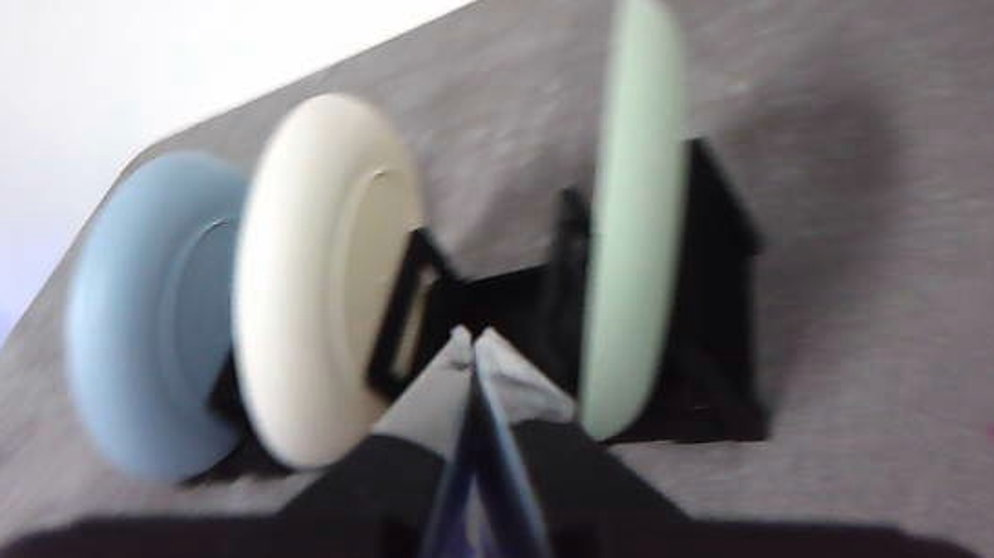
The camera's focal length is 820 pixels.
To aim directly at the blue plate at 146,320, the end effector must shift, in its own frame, down.
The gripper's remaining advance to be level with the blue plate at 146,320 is 28.0 centimetres.
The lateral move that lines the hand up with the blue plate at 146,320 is 17.8 centimetres to the left.
